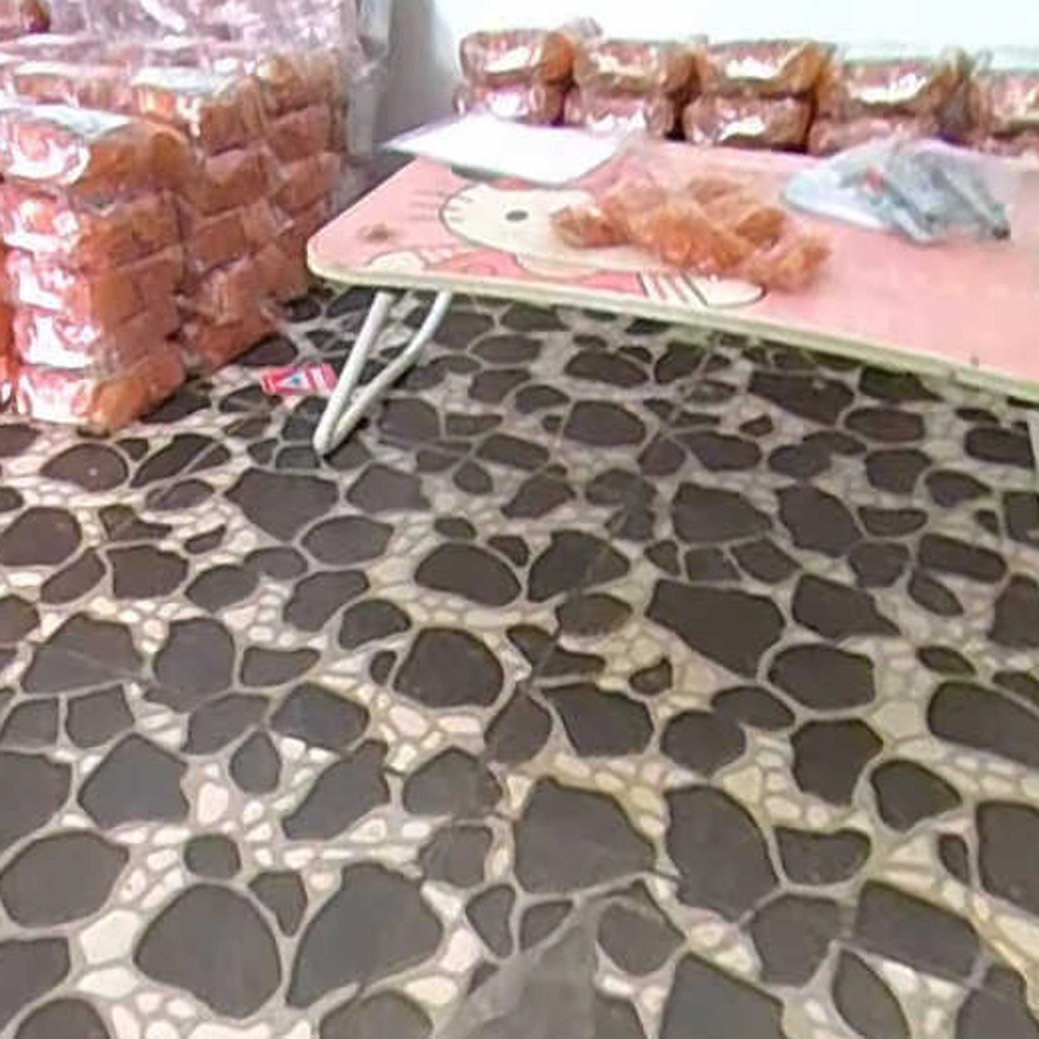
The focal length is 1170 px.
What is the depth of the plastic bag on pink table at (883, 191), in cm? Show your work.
Endpoints: (794, 175), (1010, 234)
Physical span ≈ 17.6 cm
Span in pixels = √((1010 - 794)² + (234 - 175)²) = 224 px
Depth = focal length · physical span / span in pixels = 1170 · 17.6 / 224 = 91.9 cm
